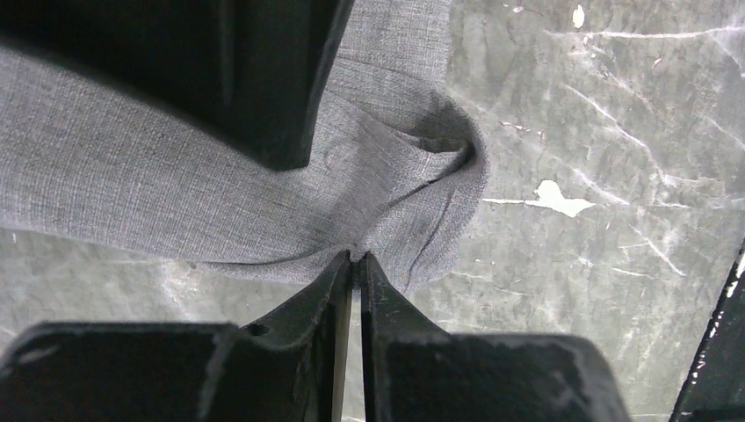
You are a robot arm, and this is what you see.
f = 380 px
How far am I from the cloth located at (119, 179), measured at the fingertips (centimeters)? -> 8.8 cm away.
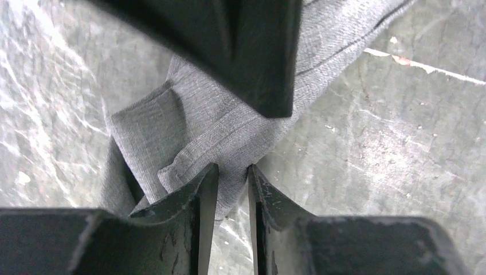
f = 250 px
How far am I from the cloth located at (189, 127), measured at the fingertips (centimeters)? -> 4.0 cm away.
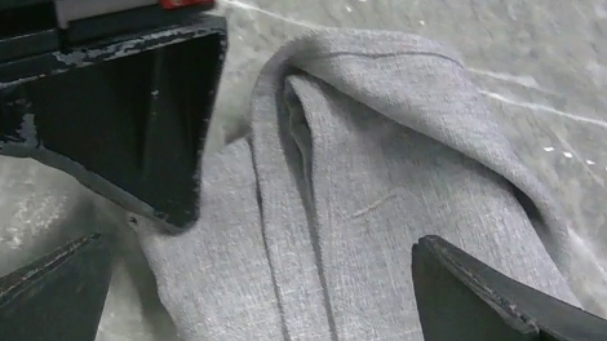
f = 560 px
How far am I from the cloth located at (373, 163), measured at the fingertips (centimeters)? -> 9.6 cm away.
